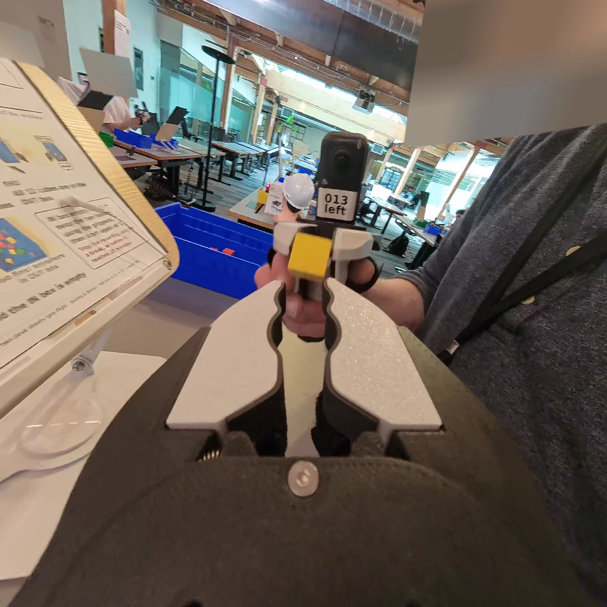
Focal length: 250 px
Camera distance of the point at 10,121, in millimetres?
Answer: 200
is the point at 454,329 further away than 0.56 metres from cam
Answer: no
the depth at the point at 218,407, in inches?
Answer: 2.6
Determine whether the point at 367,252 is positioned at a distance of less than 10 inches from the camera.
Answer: yes
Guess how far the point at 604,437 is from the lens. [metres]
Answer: 0.162
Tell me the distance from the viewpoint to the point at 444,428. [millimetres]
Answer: 61
